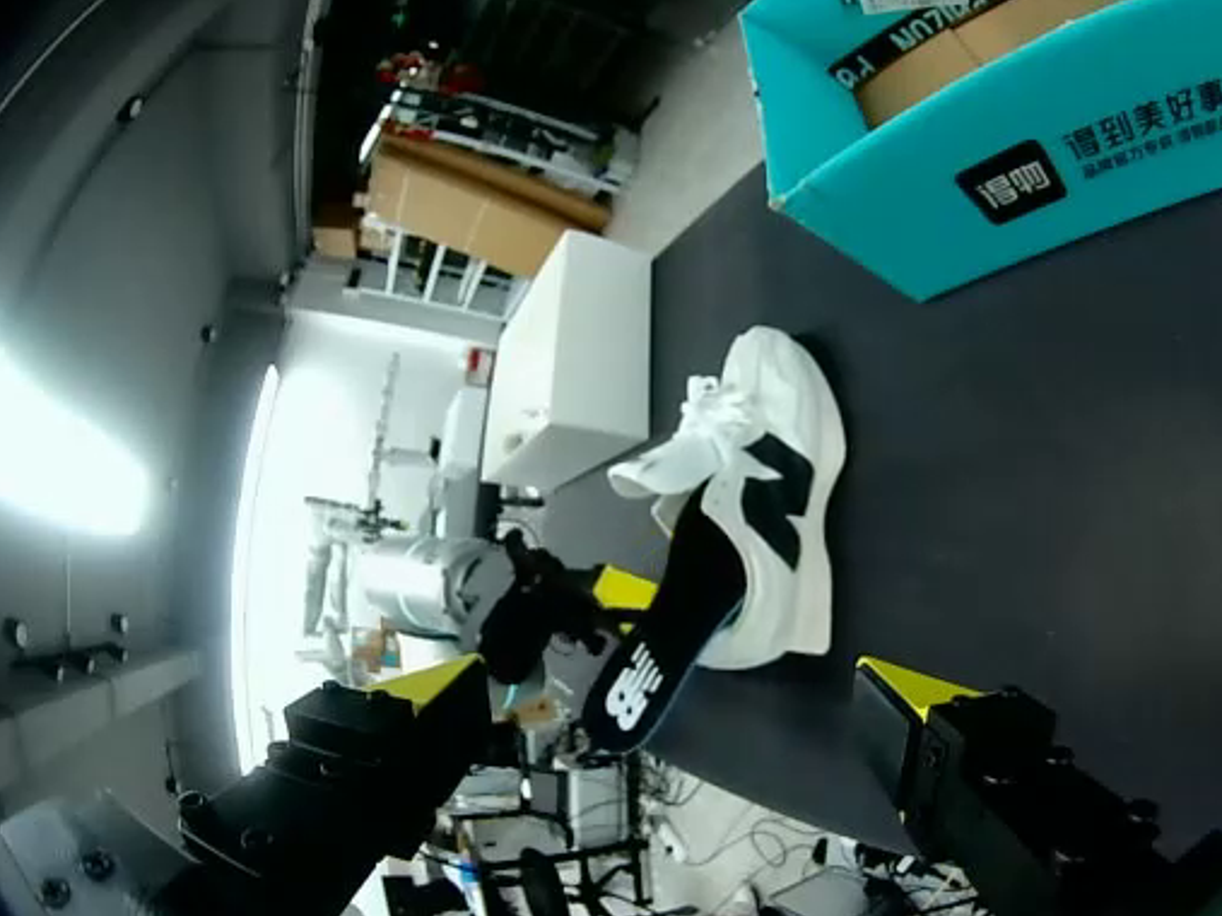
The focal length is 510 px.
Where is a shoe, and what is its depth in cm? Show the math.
Location: (758, 437)
Opposite edges: (693, 379), (826, 652)
Apparent size = √((826 - 693)² + (652 - 379)²) = 304 px
Real size ≈ 25.4 cm
Distance from the camera = focal length · real size / apparent size = 510 · 25.4 / 304 = 42.6 cm
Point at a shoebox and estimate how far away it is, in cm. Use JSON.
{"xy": [907, 128], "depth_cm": 18.5}
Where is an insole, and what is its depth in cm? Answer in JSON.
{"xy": [700, 594], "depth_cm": 34.8}
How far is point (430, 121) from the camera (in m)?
2.410
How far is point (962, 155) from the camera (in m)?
0.192
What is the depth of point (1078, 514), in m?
0.228
